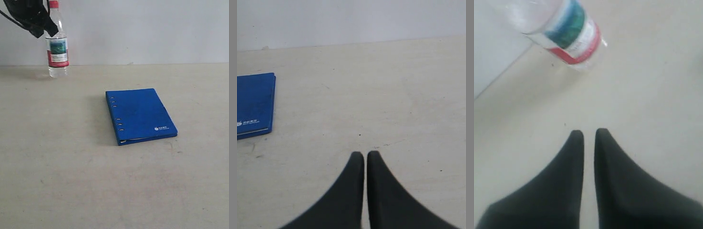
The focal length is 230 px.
(1) Compute the depth of the binder @ (244, 107) in camera coordinates.
1) 24.2 inches
2) 36.0 inches
3) 11.0 inches
4) 16.3 inches
Solution: 4) 16.3 inches
(2) With respect to the gripper, is the binder @ (244, 107) located on the left or on the right?
1) left
2) right
Solution: 1) left
